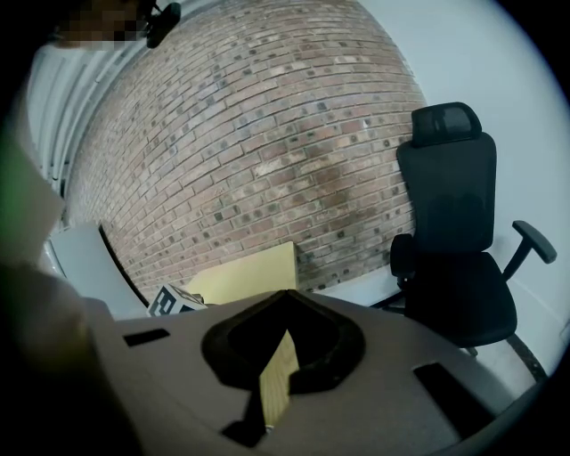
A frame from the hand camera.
**camera to the spot at pixel (251,156) distance pls
I need it in m.**
approximately 0.532 m

**camera to the spot at pixel (276,264) distance pls
I need it in m.**
approximately 0.495 m

**camera to the spot at pixel (282,118) distance pls
I need it in m.**
approximately 0.479 m

**camera to the spot at pixel (247,195) distance pls
I need it in m.**
approximately 0.587 m

**camera to the spot at pixel (376,291) distance pls
I need it in m.**
approximately 0.742 m

**camera to the spot at pixel (304,232) distance pls
I need it in m.**
approximately 0.642 m

**Estimate depth: the spot at pixel (337,278). I need it in m.**
approximately 0.732 m

**What's the length of the vector from the spot at pixel (247,195) to the spot at pixel (337,278) (m)?**
approximately 0.679 m

